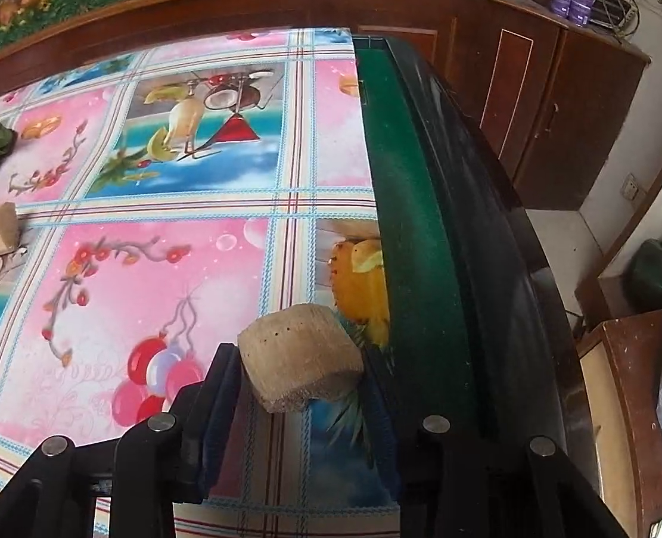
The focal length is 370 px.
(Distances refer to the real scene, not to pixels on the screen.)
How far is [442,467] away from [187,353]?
101 millimetres

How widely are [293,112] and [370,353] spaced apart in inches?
6.65

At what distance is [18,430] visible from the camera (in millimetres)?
100

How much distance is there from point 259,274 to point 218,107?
13.9cm

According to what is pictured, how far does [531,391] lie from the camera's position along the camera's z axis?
12.1 centimetres

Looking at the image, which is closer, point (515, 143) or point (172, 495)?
point (172, 495)

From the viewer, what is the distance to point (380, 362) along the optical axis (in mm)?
107

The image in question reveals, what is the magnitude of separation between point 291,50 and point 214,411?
0.258 m

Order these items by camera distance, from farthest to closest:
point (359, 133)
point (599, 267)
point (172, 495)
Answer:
point (599, 267)
point (359, 133)
point (172, 495)

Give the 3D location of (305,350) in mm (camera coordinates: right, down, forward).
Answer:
(-7, 23, 104)

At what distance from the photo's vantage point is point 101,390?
0.117m

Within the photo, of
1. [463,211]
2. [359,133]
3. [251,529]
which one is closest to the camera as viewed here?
[251,529]

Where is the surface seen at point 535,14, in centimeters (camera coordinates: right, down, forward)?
(57.1, -66.6, 68.9)

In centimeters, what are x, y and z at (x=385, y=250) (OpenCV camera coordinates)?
(2.4, -0.8, 16.2)

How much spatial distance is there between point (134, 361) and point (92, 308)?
37 millimetres

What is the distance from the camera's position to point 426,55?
35.60 inches

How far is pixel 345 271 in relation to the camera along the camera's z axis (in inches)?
6.08

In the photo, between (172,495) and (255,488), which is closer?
(172,495)

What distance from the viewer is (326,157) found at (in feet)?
0.659

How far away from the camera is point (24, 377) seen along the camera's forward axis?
114mm

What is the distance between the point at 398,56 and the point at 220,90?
163 millimetres

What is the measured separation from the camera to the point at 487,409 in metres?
0.119

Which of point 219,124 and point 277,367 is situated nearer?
point 277,367
